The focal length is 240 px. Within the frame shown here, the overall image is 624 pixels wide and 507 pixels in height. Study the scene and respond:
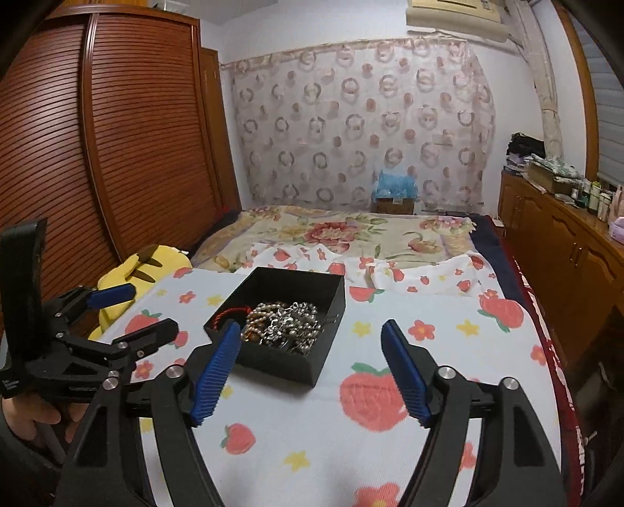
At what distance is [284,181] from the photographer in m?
2.17

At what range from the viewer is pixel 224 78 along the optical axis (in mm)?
1724

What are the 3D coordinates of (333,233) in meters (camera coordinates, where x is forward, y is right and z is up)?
(1.204, 0.114, 0.153)

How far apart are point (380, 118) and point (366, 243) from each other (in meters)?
1.25

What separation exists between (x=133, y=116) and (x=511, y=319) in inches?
52.18

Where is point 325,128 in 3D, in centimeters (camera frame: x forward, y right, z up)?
(180.5, 12.1, 114.0)

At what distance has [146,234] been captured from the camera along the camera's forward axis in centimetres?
86.9

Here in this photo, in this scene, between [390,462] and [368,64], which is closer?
[390,462]

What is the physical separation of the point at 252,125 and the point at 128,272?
1.89 m

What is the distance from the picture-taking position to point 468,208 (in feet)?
5.59

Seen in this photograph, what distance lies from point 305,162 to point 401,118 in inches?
36.63

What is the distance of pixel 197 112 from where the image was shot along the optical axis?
1032 millimetres

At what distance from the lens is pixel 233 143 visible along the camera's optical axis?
6.788 feet

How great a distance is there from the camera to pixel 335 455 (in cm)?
15.9

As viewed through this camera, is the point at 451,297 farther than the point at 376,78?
No

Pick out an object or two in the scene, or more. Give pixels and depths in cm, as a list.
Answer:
- box (281, 363): 21.9 cm
- slatted wardrobe (137, 136): 72.1 cm

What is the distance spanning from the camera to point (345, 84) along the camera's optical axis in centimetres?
155.0
